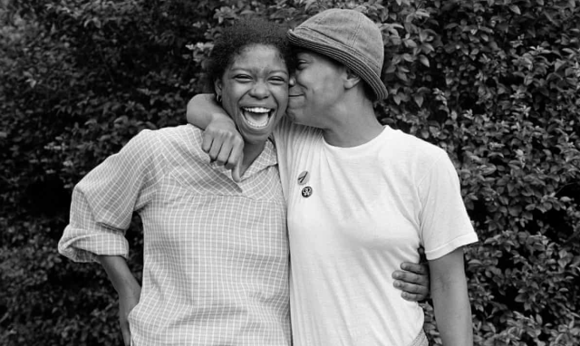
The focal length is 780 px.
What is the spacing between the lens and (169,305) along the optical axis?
2508mm

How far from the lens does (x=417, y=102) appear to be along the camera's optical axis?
3.56 meters

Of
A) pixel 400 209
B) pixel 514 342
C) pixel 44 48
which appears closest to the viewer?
pixel 400 209

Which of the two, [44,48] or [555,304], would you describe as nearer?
[555,304]

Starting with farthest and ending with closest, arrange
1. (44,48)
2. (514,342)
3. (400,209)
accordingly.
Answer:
(44,48) > (514,342) > (400,209)

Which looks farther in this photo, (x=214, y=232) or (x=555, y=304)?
(x=555, y=304)

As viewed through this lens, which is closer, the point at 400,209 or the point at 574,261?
the point at 400,209

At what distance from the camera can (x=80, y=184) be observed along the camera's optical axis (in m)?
2.77

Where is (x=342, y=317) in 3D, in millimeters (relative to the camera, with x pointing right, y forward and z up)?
(167, 2488, -463)

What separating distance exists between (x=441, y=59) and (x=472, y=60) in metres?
0.15

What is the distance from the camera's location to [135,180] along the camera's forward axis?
2.61m

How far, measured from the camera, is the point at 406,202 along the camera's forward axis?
248 centimetres

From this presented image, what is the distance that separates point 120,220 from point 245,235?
0.48 m

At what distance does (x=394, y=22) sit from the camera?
3.55 meters

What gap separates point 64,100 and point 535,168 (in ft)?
10.2

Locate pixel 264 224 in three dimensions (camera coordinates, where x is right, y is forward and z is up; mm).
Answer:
(-87, 2615, -172)

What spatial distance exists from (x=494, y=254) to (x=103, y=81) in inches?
114

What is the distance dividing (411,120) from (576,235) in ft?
3.03

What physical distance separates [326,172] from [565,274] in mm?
1557

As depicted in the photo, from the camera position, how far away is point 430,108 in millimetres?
3707

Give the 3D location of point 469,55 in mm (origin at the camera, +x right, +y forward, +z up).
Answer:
(836, 3607, 545)

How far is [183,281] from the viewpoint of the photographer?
2502 mm

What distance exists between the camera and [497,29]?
3666 millimetres
